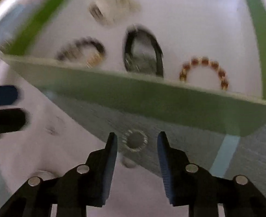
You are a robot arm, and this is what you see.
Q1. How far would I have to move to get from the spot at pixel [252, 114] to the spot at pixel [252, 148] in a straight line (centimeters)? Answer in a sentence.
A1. The Euclidean distance from the spot at pixel [252, 114] to the spot at pixel [252, 148] measures 6.0 centimeters.

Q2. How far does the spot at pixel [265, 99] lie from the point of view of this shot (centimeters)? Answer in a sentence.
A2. Along the camera's viewing axis, the spot at pixel [265, 99] is 10.0 centimeters out.

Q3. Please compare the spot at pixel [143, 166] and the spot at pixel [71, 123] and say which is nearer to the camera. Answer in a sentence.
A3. From the camera's viewpoint, the closer of the spot at pixel [143, 166] and the spot at pixel [71, 123] is the spot at pixel [143, 166].

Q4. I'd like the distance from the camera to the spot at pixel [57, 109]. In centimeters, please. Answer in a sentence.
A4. The spot at pixel [57, 109] has a depth from the camera of 18.3 centimeters.

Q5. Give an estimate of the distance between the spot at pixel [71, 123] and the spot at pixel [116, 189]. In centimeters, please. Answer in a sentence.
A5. The estimated distance from the spot at pixel [116, 189] to the spot at pixel [71, 123] is 8.3 centimeters.

